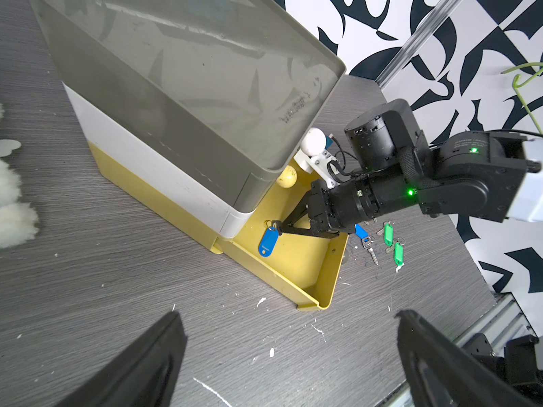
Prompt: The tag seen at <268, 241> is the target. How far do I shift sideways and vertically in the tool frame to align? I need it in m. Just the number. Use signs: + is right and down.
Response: (-0.030, 0.137)

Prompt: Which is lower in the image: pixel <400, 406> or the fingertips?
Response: pixel <400, 406>

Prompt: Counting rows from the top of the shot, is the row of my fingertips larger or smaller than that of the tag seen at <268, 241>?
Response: larger

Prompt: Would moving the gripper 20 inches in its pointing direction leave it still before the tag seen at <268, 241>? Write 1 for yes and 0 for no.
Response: 0

